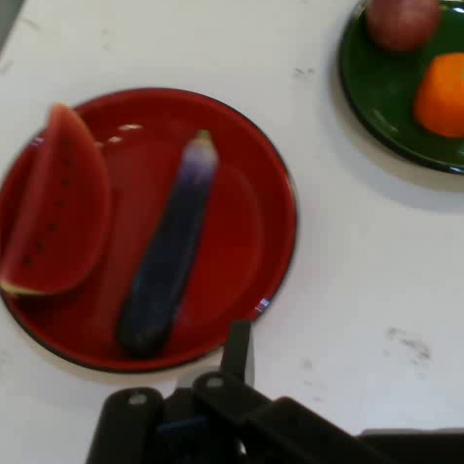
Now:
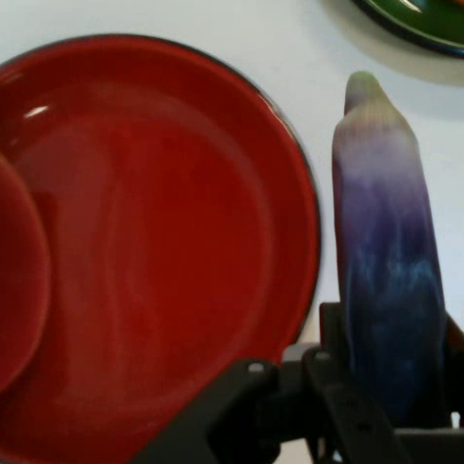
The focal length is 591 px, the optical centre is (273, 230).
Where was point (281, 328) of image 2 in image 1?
[248, 306]
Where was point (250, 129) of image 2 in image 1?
[266, 174]
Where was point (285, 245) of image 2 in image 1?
[268, 255]
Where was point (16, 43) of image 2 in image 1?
[128, 85]
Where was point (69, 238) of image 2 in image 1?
[123, 216]
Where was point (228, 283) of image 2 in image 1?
[222, 272]
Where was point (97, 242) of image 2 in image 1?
[142, 224]
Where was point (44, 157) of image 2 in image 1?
[124, 160]
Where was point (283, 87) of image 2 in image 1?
[297, 156]
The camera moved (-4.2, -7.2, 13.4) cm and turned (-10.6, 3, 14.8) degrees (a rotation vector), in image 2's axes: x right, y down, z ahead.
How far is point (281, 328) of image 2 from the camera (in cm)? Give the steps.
In image 1: (248, 306)
Lens distortion: small
Without the rotation = (248, 306) rotated by (10.6, -3, -14.8) degrees = (224, 205)
Disparity in y = 205 - 328 = -123 px
Pixels from centre = 205 - 230 = -25 px
Depth = (focal length * move down - pixels from centre * move ahead) / disparity = (591 * (-7.2) - (-25) * 13.4) / (-123) = (-4255.2 - (-335)) / (-123) = -3920.2 / (-123) = 31.9 cm
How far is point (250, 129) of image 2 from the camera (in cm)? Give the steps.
In image 1: (266, 174)
Lens distortion: small
Without the rotation = (266, 174) rotated by (10.6, -3, -14.8) degrees = (205, 69)
Disparity in y = 69 - 129 = -60 px
Pixels from centre = 69 - 230 = -161 px
Depth = (focal length * move down - pixels from centre * move ahead) / disparity = (591 * (-7.2) - (-161) * 13.4) / (-60) = (-4255.2 - (-2157.4)) / (-60) = -2097.8 / (-60) = 35.0 cm
